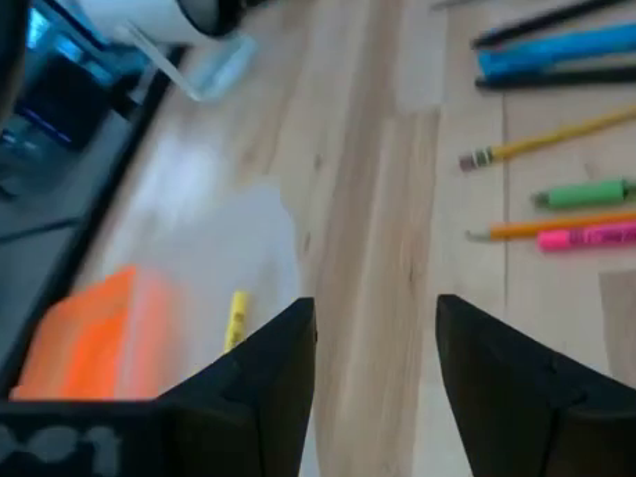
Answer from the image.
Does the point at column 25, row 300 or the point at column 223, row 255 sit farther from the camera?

the point at column 25, row 300

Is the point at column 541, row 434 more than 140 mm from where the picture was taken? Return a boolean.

false

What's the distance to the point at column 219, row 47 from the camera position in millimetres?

586 mm

